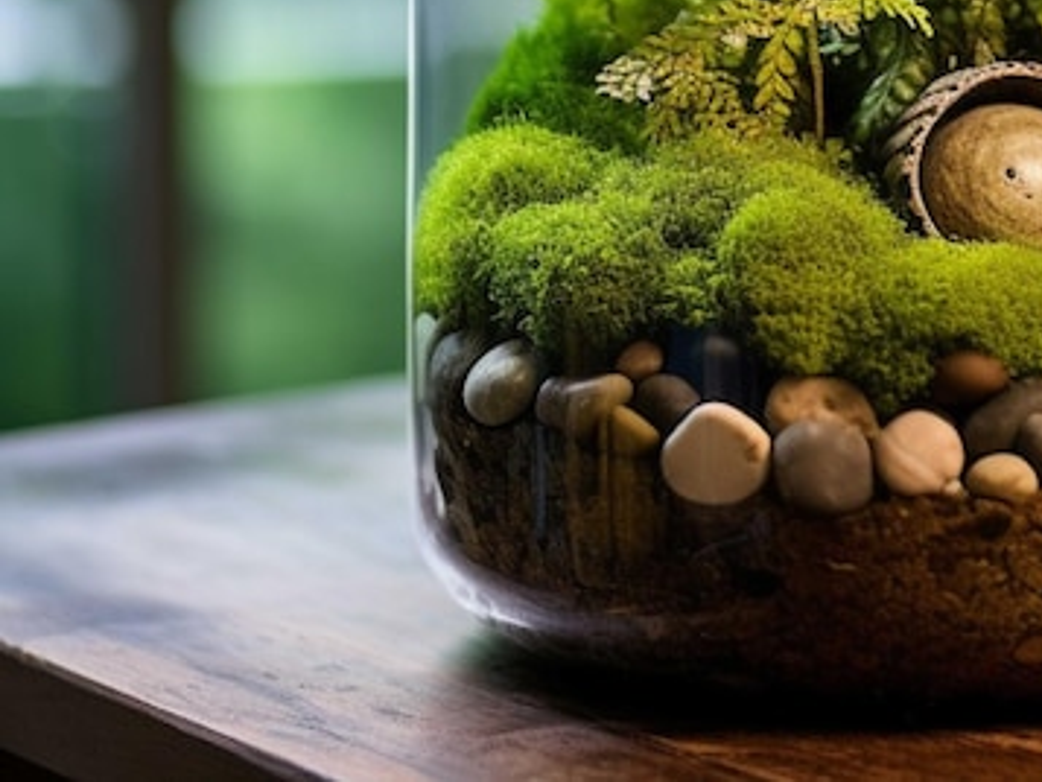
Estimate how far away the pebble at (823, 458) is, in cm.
136.5
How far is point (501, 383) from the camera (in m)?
1.409
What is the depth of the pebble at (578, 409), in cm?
139.0
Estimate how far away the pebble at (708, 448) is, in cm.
137.4
